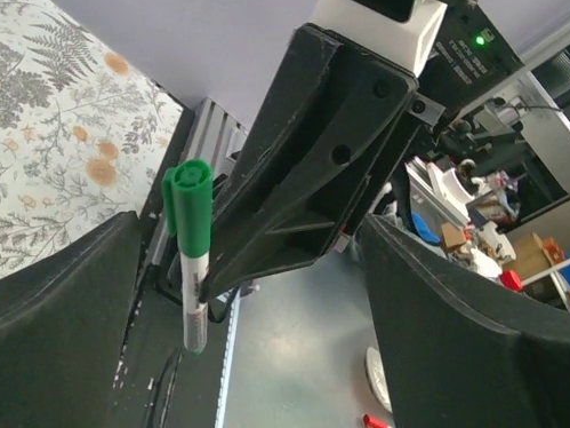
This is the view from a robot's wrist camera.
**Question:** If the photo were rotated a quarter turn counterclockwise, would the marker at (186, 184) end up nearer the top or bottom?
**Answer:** bottom

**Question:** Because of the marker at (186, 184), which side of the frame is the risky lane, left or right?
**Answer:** left

